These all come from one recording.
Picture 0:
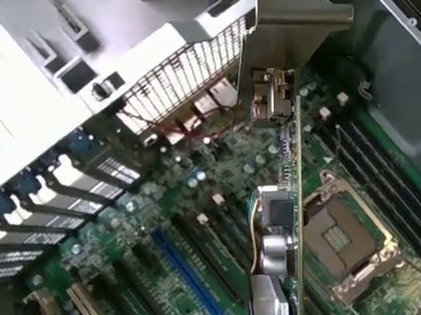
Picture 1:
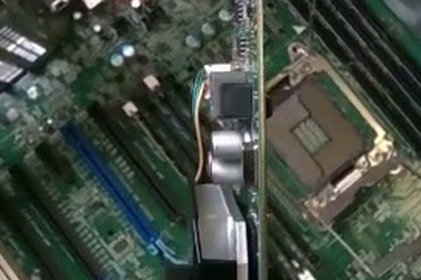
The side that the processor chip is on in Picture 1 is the right.
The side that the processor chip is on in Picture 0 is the right.
